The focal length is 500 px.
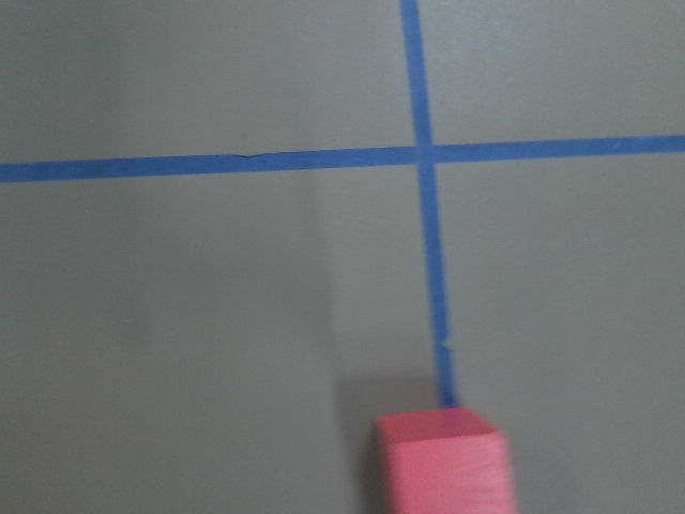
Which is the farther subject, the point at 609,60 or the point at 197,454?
the point at 609,60

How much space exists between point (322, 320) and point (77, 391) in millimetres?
132

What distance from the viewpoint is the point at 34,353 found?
0.256m

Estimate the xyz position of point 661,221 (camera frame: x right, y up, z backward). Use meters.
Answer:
(0.179, 0.021, -0.278)

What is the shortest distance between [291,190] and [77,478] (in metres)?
0.186

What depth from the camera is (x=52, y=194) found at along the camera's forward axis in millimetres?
260

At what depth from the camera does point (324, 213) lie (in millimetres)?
268

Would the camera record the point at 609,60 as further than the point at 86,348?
Yes

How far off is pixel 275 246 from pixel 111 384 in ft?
0.363

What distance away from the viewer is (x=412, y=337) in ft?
0.876

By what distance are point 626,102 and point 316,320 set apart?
21.4 cm

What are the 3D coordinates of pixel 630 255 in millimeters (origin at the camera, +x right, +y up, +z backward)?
(161, 2, -276)

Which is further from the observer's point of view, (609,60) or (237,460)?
(609,60)

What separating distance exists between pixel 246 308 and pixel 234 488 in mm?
93

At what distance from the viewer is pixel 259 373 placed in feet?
0.858

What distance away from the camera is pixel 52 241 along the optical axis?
0.850 feet

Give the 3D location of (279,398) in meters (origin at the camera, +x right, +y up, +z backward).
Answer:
(-0.033, -0.074, -0.261)

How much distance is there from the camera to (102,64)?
0.265 metres

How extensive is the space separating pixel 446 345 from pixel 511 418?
5.2 centimetres

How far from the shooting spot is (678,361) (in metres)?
0.275

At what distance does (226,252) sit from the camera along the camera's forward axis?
264 millimetres
